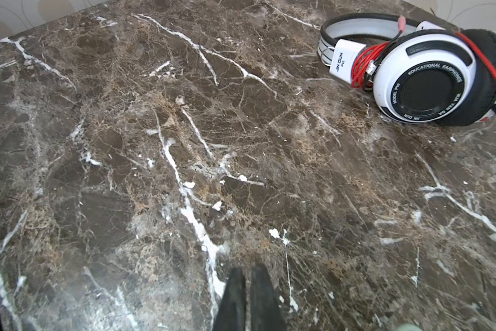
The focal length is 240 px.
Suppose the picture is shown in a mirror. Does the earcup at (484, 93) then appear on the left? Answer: yes
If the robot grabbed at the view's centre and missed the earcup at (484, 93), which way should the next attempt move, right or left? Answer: right
